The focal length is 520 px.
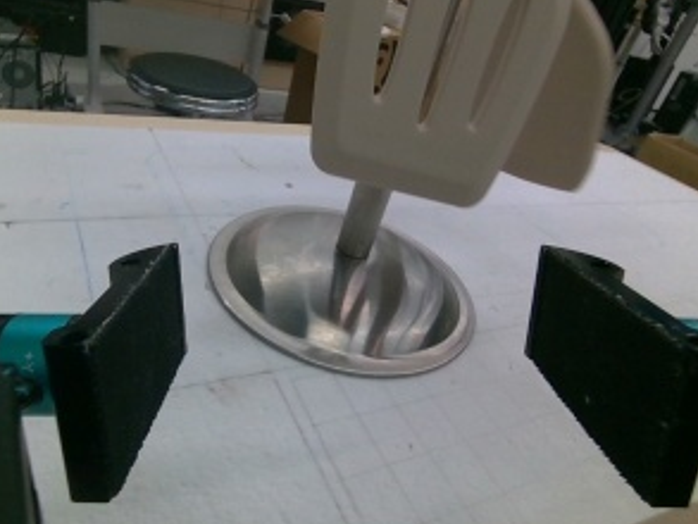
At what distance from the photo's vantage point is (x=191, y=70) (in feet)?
4.107

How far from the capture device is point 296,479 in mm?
181

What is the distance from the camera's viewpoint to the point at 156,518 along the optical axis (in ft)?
0.509

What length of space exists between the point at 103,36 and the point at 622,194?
5.616ft

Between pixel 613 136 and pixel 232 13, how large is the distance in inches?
103.75

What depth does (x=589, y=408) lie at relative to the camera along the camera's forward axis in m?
0.091

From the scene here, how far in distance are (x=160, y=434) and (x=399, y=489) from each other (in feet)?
0.287

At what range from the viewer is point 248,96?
1216 millimetres

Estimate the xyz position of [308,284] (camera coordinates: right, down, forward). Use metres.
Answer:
(-0.021, 0.011, 0.264)

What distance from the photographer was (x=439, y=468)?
0.663 ft

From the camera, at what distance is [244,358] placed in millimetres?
220

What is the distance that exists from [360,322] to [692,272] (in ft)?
1.037

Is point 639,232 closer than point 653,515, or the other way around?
point 653,515

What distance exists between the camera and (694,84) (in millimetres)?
3838

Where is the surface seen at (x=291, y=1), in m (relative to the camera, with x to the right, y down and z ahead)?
(-0.223, -1.007, 1.963)

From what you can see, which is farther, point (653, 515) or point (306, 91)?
point (306, 91)

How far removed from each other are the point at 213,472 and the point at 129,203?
0.182 m

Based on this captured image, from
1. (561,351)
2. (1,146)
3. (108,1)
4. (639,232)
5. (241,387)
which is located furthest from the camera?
(108,1)

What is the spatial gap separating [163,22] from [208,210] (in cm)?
170.2

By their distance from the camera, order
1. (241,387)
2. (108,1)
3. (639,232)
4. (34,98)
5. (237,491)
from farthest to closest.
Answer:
1. (108,1)
2. (34,98)
3. (639,232)
4. (241,387)
5. (237,491)

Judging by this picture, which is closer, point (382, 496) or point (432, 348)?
point (382, 496)

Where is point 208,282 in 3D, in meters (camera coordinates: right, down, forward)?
(-0.071, 0.010, 0.256)

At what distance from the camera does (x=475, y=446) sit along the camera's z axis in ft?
0.710
